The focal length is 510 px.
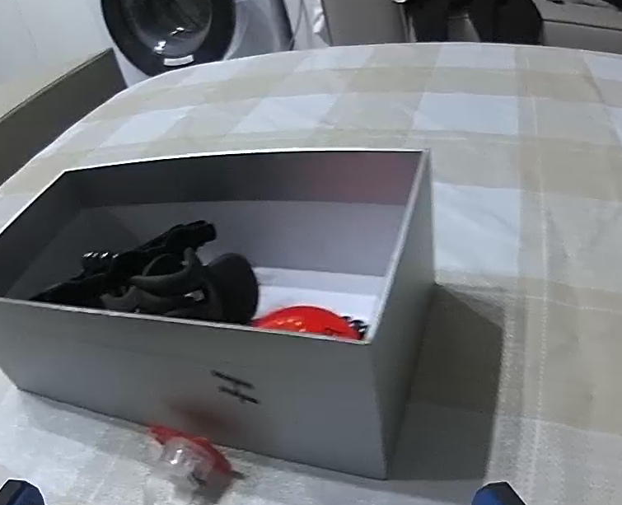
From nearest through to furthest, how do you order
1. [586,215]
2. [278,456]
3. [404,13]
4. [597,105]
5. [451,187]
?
[278,456]
[586,215]
[451,187]
[597,105]
[404,13]

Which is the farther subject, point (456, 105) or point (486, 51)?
point (486, 51)

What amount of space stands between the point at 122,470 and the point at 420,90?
357 mm

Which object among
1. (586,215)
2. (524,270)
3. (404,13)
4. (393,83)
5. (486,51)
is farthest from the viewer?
(404,13)

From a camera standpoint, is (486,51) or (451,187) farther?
(486,51)

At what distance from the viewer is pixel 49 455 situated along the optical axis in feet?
0.573

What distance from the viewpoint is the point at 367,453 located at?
0.140 metres

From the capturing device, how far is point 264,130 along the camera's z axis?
38.5 centimetres

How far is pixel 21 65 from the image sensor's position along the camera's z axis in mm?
1691

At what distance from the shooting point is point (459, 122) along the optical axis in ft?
1.119

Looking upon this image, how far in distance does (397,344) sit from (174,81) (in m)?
0.523

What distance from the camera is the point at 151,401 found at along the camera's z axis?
0.163 meters

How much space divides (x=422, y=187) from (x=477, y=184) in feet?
0.402

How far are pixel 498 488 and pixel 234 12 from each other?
137.3cm

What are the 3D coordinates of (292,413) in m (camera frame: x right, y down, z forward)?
(-0.005, 0.045, 0.138)

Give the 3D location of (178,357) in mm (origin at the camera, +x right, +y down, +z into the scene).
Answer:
(-38, 29, 139)

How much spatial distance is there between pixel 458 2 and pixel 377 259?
3.271 feet

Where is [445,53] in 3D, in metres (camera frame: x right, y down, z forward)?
(0.138, -0.206, 0.478)

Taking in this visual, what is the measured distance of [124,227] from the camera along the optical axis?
0.255 m

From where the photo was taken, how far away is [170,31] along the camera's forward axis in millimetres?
1420

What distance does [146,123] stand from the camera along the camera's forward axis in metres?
0.467

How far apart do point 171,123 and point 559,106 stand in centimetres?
33.0
